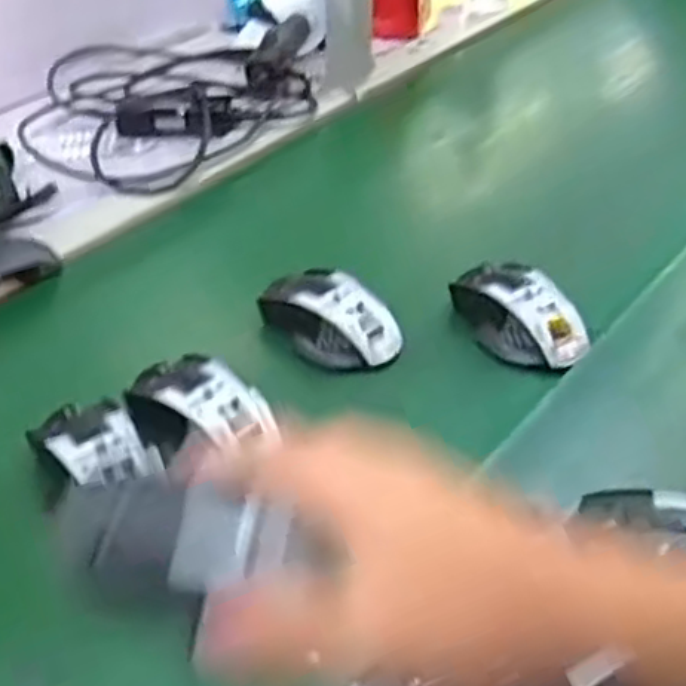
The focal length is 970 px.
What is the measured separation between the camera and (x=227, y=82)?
1.07 meters

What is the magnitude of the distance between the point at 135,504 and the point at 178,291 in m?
0.88

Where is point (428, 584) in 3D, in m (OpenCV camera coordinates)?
(0.028, 0.080, 0.330)

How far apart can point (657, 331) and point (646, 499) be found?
212 millimetres

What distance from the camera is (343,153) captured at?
1.29m

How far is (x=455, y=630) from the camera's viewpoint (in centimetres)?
32.7

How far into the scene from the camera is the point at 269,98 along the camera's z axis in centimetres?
104.6

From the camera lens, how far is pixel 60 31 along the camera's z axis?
111.5 cm

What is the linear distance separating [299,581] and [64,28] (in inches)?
37.70

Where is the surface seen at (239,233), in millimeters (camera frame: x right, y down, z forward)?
(-133, -140, 1242)

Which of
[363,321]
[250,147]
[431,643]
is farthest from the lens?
[250,147]

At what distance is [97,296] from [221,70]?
29.9 centimetres

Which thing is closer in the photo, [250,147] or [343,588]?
[343,588]

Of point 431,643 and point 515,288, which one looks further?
point 515,288

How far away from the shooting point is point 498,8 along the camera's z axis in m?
1.38

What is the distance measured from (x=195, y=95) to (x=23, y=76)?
0.24 m

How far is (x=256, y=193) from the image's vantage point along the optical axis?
1226 mm

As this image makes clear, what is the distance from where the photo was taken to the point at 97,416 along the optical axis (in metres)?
0.61

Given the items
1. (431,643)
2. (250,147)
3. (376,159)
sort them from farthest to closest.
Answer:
1. (376,159)
2. (250,147)
3. (431,643)

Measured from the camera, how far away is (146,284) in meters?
1.17

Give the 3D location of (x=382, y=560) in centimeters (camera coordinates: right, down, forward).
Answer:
(1.3, 7.3, 33.4)

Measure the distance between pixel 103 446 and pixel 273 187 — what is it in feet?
2.30

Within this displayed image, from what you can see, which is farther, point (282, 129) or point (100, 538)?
point (282, 129)
